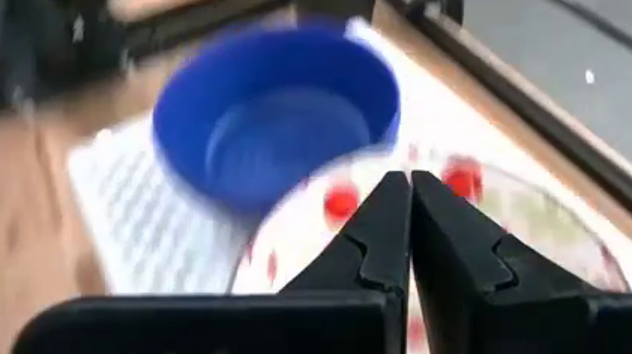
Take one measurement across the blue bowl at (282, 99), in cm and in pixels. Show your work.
Real size ≈ 11.9 cm
Edges: (170, 166), (374, 54)
Size in pixels = √((374 − 170)² + (166 − 54)²) = 233 px
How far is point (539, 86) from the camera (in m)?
1.761
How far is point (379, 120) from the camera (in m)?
0.262
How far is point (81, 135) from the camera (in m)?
0.490
